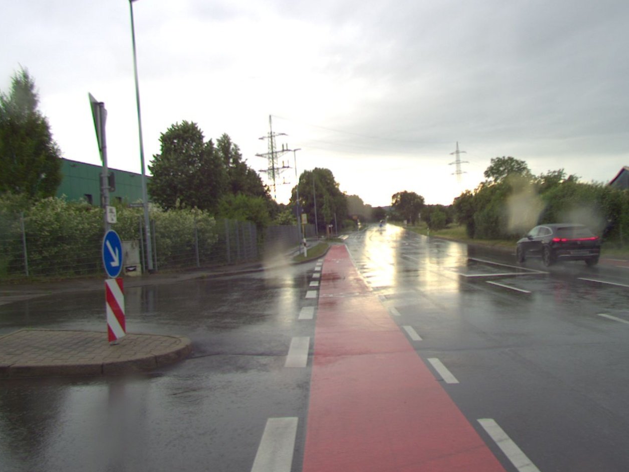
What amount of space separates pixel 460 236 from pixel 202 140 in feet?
119

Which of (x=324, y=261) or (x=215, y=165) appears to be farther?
(x=324, y=261)

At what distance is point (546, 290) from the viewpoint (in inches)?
465

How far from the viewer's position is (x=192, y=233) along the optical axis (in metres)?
21.3

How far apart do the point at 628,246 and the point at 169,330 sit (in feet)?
69.4

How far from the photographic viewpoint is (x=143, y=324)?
18829 millimetres

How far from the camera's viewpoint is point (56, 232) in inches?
670

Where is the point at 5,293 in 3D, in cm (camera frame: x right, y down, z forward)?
(-847, 154, 1410)

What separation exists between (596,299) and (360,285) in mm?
8187

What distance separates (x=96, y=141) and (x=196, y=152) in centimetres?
2181

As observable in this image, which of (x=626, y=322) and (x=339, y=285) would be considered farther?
(x=339, y=285)

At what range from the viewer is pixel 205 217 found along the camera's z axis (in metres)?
26.2

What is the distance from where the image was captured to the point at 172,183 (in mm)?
26351

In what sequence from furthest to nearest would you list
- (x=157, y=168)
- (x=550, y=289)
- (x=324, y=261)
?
1. (x=324, y=261)
2. (x=157, y=168)
3. (x=550, y=289)

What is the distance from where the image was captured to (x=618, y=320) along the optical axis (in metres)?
7.80

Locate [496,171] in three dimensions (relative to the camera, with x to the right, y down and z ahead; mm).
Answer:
(28593, -9783, 77464)

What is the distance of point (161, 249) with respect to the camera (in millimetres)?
20123

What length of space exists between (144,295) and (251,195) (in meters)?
20.0

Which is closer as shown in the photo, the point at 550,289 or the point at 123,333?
the point at 550,289

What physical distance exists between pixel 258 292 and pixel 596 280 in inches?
838

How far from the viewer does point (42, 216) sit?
17.3 meters

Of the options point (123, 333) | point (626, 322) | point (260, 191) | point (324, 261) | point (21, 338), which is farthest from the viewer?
point (260, 191)

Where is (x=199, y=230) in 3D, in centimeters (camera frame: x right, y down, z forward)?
(-499, -23, 2196)
